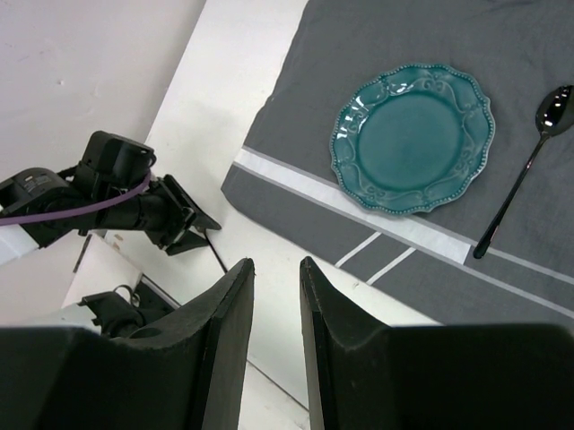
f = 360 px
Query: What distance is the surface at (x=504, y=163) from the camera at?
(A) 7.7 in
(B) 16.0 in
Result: (B)
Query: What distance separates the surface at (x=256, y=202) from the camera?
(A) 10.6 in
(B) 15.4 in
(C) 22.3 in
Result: (C)
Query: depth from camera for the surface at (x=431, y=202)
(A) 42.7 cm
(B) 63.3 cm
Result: (A)
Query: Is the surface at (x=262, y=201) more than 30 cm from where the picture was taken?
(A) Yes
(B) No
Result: (A)
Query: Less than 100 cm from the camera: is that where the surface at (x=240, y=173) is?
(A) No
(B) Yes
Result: (B)
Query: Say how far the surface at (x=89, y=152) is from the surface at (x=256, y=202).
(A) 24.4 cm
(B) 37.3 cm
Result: (A)
